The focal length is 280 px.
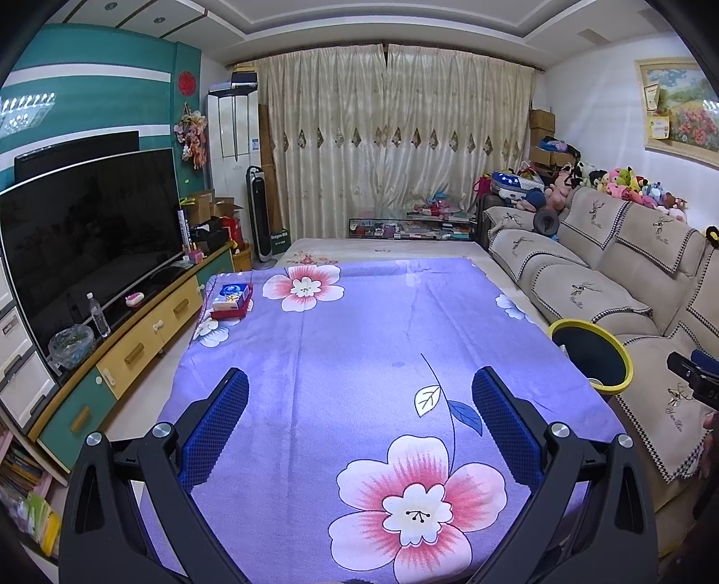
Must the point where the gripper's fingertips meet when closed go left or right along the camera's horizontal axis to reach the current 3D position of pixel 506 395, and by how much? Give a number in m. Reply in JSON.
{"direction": "right", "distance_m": 0.053}

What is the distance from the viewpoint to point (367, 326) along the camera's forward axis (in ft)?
1.465

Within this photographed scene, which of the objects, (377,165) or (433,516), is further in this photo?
(377,165)

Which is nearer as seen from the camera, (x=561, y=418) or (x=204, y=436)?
(x=204, y=436)

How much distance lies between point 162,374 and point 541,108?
4110 millimetres

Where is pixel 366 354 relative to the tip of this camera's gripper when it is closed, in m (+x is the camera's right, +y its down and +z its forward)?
(0.014, 0.047, 0.258)

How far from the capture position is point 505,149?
2370 millimetres

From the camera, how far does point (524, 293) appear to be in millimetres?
1575

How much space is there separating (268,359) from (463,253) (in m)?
2.197

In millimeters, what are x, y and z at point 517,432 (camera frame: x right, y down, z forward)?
(51, 43, 69)

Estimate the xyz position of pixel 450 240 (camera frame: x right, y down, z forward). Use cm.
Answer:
(91.1, -54.3, 254.5)

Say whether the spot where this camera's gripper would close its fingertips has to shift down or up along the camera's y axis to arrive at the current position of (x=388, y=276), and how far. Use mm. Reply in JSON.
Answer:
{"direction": "up", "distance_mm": 77}

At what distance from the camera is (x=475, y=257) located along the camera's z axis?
7.030 ft

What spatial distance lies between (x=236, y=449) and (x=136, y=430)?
1223 mm

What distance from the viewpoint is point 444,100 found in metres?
2.229

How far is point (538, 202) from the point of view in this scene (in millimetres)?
1939

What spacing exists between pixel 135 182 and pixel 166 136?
74.4cm

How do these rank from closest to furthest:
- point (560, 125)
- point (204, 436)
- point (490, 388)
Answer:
point (204, 436), point (490, 388), point (560, 125)

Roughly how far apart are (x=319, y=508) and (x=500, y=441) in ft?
0.660

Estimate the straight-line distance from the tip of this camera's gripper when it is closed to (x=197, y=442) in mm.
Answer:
82

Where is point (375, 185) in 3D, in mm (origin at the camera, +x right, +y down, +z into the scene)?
(203, -1194, 2816)

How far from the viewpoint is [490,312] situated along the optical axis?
0.470 m

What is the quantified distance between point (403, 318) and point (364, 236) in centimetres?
231.6

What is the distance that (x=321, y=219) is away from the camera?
295.2 cm

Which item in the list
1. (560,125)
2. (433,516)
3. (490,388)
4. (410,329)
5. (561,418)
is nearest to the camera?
(490,388)

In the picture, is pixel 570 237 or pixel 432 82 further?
pixel 432 82

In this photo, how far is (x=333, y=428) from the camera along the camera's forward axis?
279 mm
